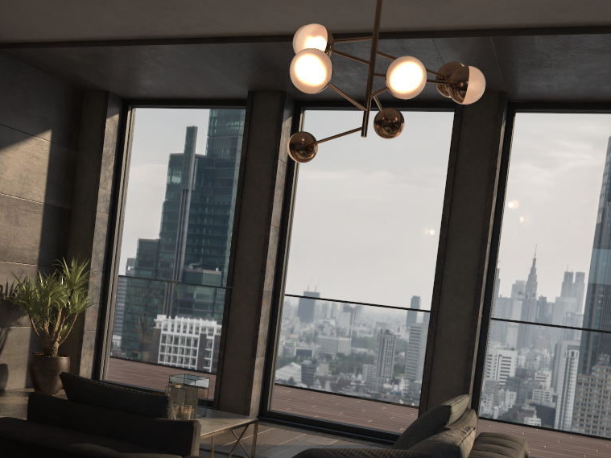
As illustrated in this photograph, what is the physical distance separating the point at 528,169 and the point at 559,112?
0.51 m

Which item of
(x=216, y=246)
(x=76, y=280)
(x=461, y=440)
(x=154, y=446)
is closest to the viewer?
(x=154, y=446)

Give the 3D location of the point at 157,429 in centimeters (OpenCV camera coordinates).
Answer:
(-55, 74, 256)

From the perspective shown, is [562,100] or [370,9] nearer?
[370,9]

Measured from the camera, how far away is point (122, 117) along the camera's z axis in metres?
7.48

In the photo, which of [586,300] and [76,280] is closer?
[586,300]

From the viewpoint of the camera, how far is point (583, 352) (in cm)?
569

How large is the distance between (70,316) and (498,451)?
5.15 meters

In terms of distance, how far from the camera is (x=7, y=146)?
21.2ft

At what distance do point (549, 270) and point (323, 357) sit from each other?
210cm

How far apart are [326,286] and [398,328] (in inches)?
30.2

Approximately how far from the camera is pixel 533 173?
6.02m

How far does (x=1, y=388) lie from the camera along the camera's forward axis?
6461 mm

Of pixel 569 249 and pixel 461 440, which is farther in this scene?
pixel 569 249

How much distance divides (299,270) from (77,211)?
7.94 ft

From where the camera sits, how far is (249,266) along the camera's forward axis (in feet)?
21.4

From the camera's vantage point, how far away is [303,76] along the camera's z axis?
3148 mm

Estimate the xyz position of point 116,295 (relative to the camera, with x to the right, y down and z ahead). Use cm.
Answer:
(-196, 68, 731)

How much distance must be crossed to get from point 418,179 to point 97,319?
11.6 feet

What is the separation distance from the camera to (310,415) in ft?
21.0

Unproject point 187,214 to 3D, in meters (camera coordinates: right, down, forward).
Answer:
(-1.17, -0.14, 7.12)

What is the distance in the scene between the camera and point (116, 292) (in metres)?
7.31

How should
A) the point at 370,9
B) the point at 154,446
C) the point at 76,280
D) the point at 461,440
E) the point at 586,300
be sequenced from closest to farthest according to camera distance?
the point at 154,446, the point at 461,440, the point at 370,9, the point at 586,300, the point at 76,280
